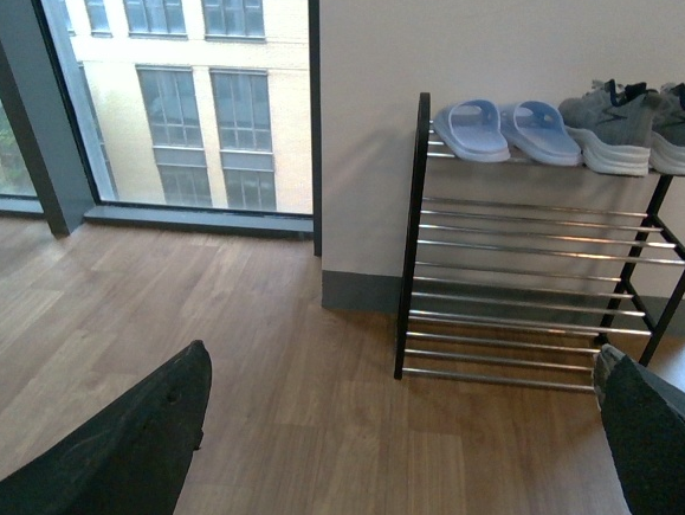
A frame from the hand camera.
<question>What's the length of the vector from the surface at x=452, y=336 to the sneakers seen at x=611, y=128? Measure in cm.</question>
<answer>The real-world distance between the surface at x=452, y=336 and the sneakers seen at x=611, y=128 is approximately 53.5 centimetres.</answer>
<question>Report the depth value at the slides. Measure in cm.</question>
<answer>The depth at the slides is 76.1 centimetres.</answer>
